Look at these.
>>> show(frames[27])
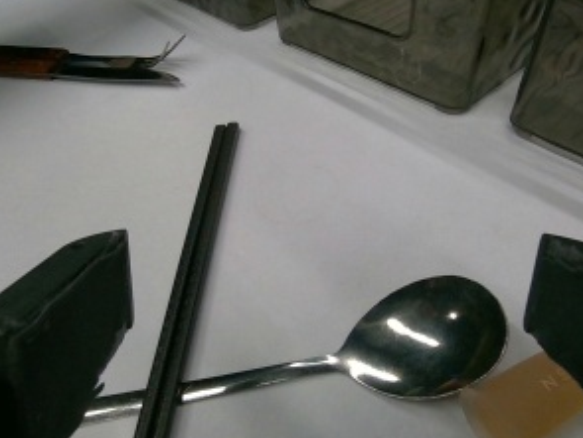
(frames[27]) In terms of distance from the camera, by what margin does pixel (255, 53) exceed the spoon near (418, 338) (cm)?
around 16.8 cm
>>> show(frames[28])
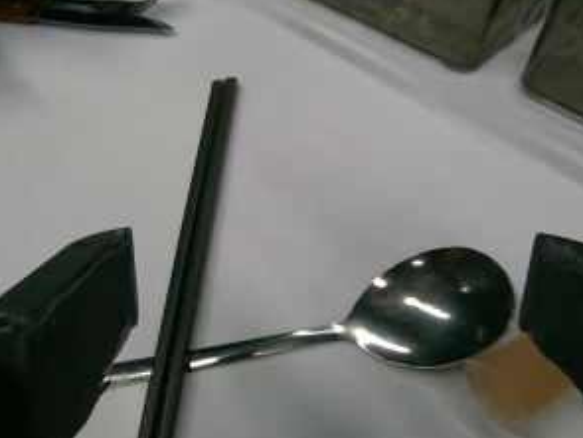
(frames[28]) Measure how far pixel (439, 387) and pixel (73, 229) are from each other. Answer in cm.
around 15.4 cm
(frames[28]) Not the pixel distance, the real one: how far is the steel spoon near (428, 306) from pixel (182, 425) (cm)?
around 8.3 cm
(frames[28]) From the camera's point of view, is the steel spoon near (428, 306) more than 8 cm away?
yes
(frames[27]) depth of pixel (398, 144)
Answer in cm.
around 21.3 cm
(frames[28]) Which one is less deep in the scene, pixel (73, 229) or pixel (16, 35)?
pixel (73, 229)
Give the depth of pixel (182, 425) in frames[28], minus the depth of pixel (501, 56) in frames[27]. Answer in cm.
-8.3 cm
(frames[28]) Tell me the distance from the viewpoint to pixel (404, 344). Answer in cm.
around 13.3 cm
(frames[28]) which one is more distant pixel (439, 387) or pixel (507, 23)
pixel (507, 23)
